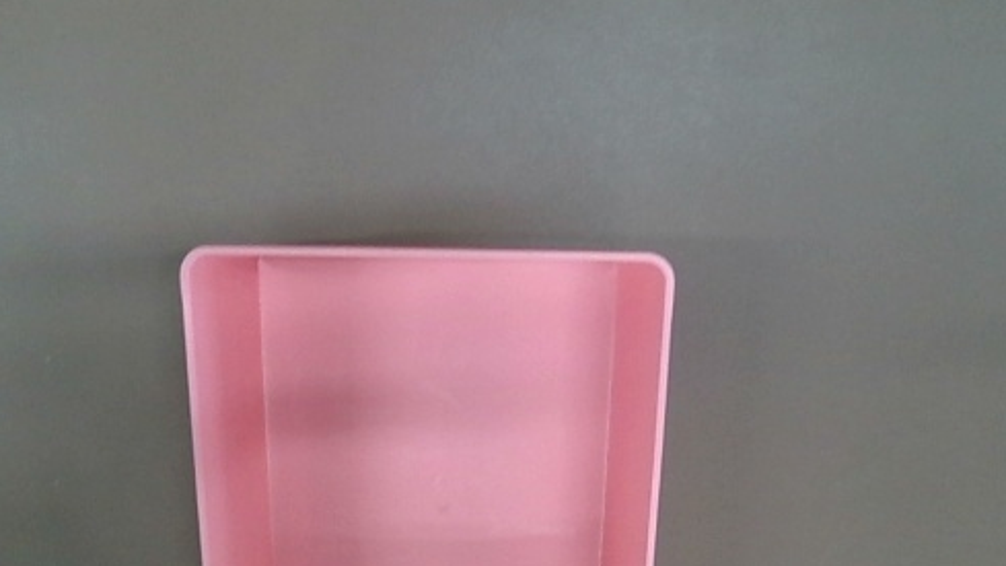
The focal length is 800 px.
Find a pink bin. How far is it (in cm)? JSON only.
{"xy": [430, 278], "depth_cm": 48.6}
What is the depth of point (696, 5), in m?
0.448
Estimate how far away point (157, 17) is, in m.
0.445
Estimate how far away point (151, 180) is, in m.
0.467
